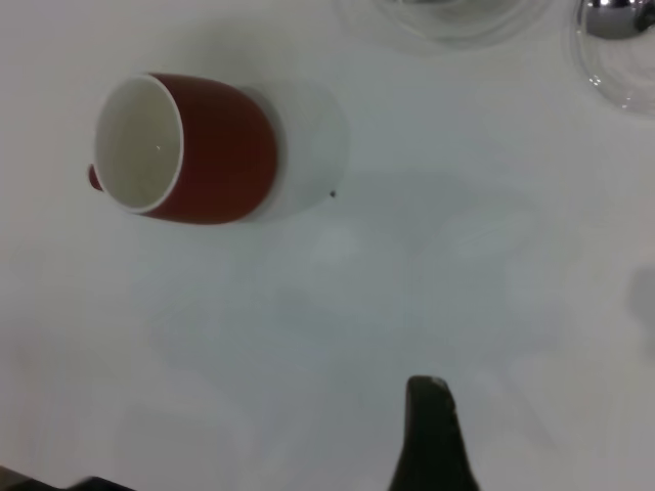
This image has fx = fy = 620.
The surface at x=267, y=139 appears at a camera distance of 403 millimeters.
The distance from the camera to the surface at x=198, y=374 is 469 millimeters.
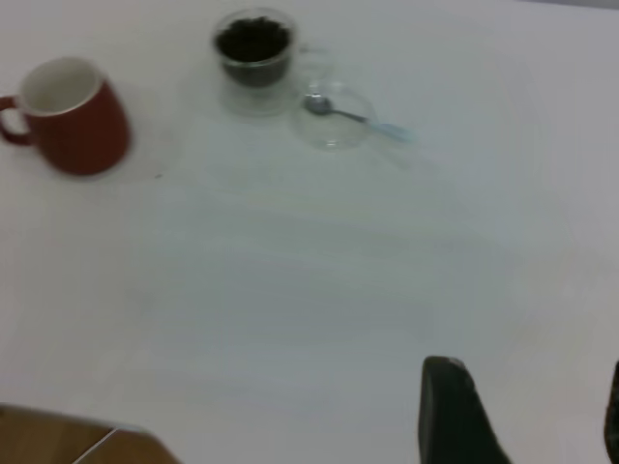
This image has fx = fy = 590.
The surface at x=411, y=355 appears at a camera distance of 483 millimeters.
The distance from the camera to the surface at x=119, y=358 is 489 millimeters.
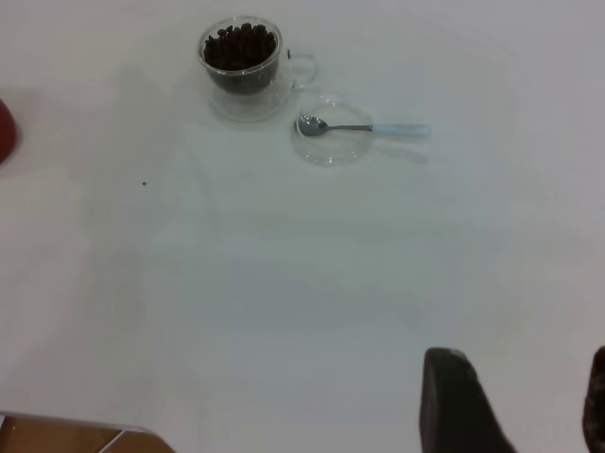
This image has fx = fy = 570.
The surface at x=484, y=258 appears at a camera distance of 517 millimeters.
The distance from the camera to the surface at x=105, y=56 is 682 millimeters.
